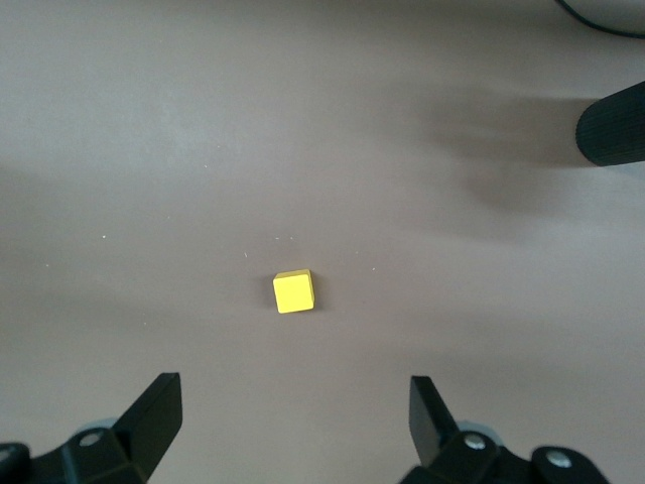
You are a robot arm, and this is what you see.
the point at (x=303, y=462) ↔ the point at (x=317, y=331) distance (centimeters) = 21.8
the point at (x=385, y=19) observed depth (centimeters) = 54.6
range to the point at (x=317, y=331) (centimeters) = 59.7
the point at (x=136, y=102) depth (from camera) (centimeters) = 56.9
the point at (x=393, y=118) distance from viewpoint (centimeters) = 56.0
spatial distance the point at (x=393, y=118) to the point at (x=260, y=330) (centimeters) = 37.2
